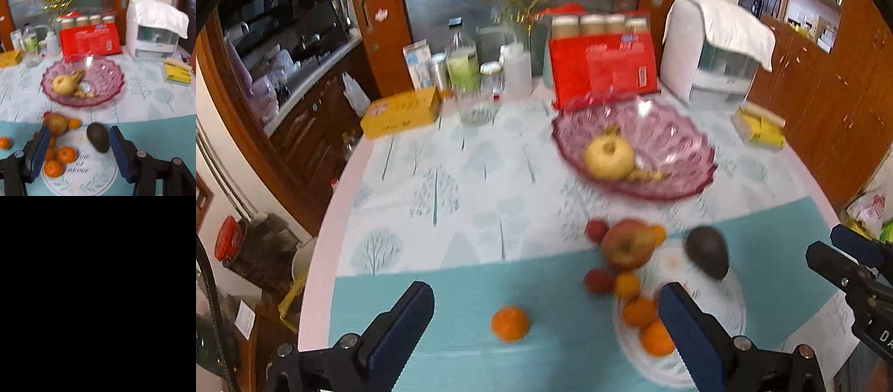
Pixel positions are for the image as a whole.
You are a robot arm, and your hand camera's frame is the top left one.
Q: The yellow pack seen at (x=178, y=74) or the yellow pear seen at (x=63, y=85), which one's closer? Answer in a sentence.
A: Between the yellow pear seen at (x=63, y=85) and the yellow pack seen at (x=178, y=74), the one more in the foreground is the yellow pear.
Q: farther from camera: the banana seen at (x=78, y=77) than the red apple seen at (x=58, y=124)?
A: Yes
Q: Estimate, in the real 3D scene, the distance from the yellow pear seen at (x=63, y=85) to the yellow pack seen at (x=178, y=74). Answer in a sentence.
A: As the crow flies, the yellow pear seen at (x=63, y=85) to the yellow pack seen at (x=178, y=74) is 469 millimetres.
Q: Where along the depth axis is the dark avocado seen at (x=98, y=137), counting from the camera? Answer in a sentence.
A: From where the picture was taken, the dark avocado seen at (x=98, y=137) is about 303 millimetres away.
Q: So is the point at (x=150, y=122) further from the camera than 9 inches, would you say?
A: Yes
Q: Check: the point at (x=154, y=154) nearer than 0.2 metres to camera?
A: No
